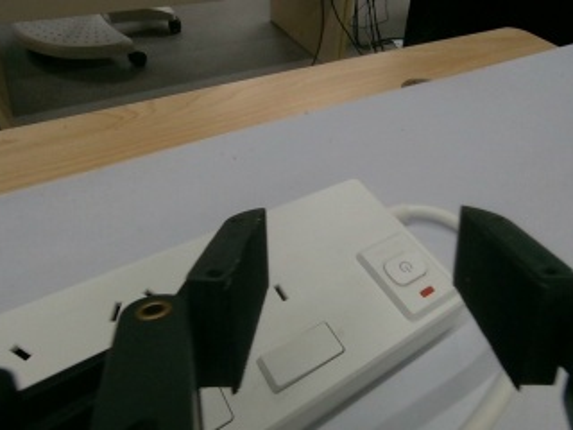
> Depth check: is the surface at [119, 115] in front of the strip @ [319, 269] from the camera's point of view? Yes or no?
no
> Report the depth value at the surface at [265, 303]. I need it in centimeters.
15.4 centimeters
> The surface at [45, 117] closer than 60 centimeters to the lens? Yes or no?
no
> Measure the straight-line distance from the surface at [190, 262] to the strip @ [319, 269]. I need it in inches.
2.1 inches
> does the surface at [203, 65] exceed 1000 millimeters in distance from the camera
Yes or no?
yes
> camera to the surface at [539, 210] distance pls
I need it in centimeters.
22.9 centimeters
